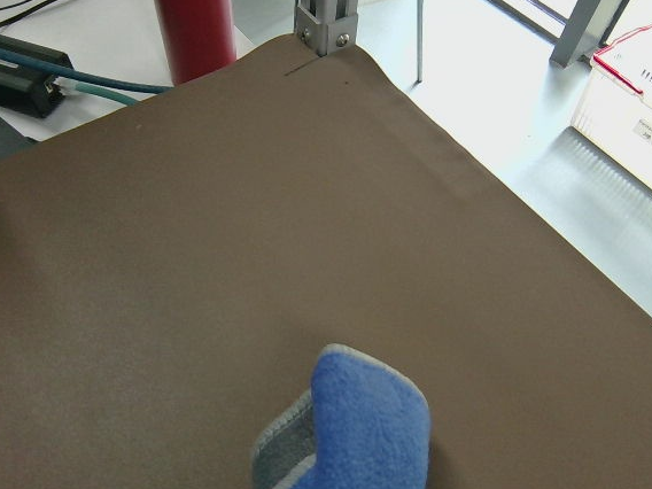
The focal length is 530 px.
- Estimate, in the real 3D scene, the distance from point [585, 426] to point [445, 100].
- approx. 1488 mm
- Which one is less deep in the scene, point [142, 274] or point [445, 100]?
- point [142, 274]
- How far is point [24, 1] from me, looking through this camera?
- approx. 558 mm
